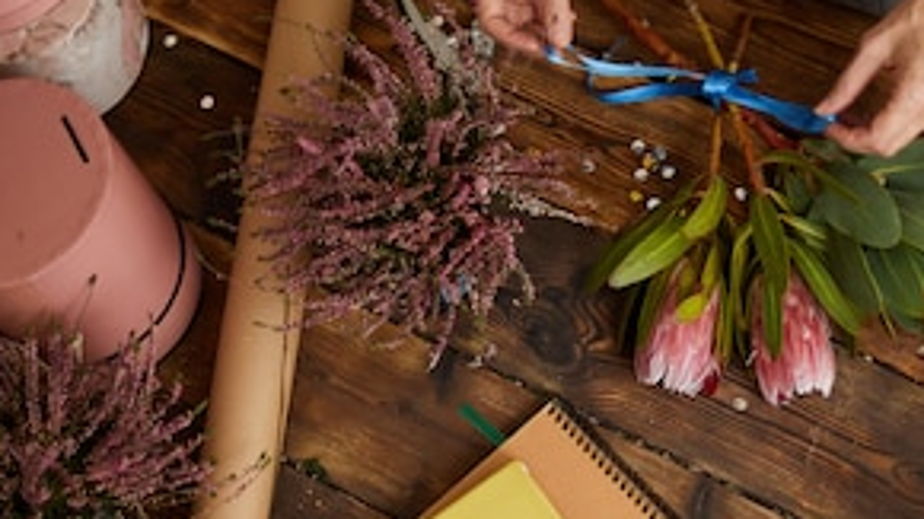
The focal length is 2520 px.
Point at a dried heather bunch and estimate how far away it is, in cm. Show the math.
Position in the image: (399, 183)
Edges: (374, 326), (425, 17)
Size in the image = √((425 − 374)² + (326 − 17)²) = 313 px
Actual size ≈ 20.4 cm
Depth = focal length × actual size / size in the image = 2520 × 20.4 / 313 = 164.2 cm
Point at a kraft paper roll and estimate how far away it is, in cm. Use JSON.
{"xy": [266, 300], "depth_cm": 172.7}
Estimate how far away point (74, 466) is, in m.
1.626
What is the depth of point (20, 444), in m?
1.606
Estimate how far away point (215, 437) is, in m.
1.718
